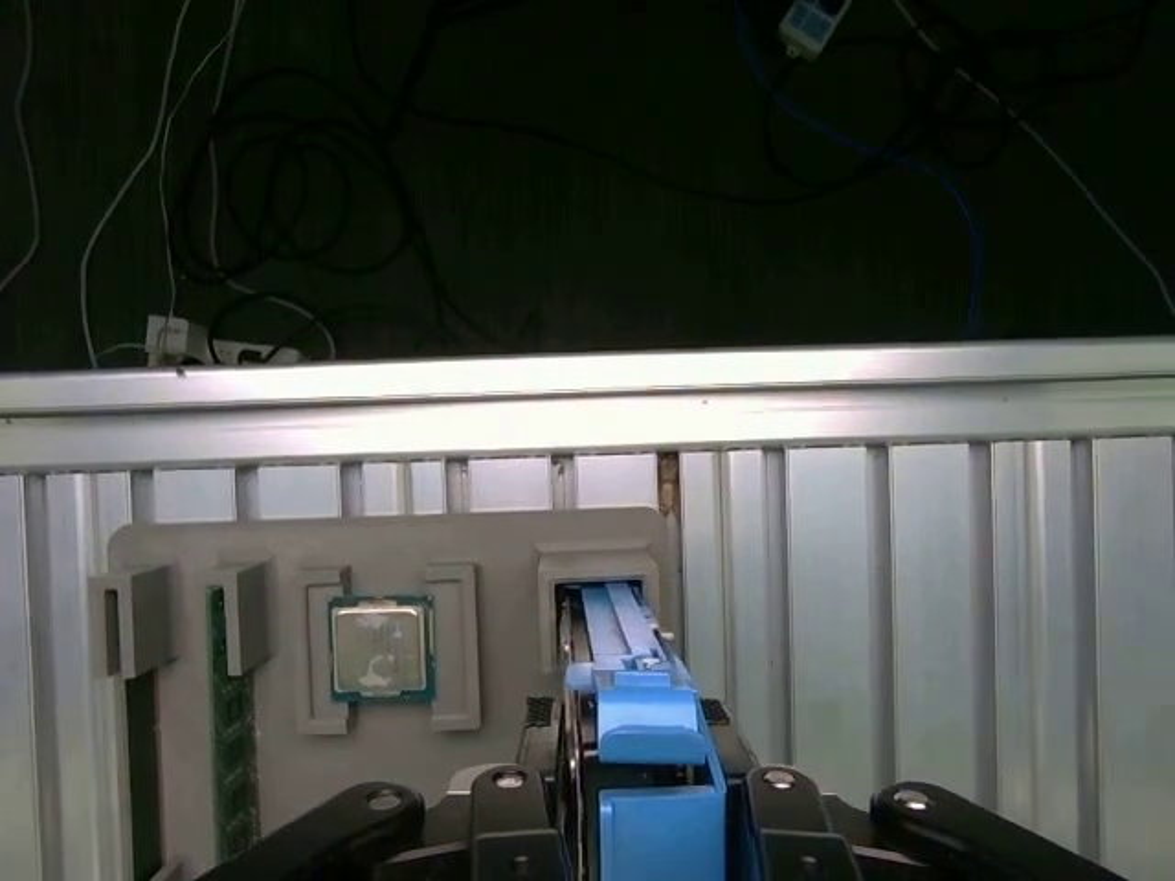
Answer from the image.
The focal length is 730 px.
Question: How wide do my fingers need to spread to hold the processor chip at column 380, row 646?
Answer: About 3.7 centimetres

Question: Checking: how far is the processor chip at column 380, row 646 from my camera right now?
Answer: About 25.2 centimetres

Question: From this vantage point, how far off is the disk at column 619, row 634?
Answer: About 17.8 centimetres

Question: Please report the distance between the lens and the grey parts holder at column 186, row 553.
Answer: About 26.3 centimetres

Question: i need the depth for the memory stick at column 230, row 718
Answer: About 24.7 centimetres

